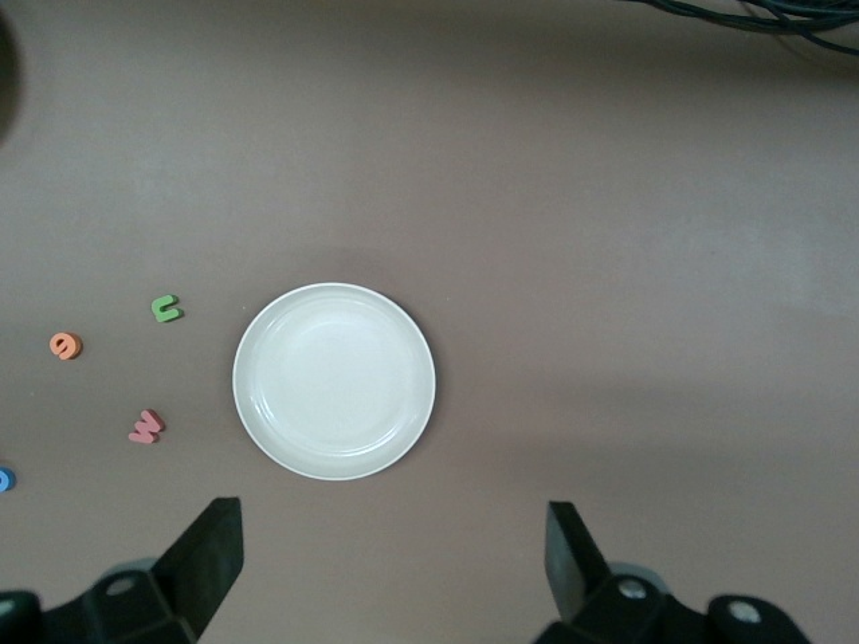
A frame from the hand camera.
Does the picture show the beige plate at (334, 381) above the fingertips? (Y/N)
Y.
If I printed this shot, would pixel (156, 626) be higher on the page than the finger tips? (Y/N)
N.
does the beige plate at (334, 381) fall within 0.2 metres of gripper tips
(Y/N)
N.
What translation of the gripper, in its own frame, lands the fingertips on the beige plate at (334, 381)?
0.086 metres to the left, 0.041 metres down, 0.365 metres forward.
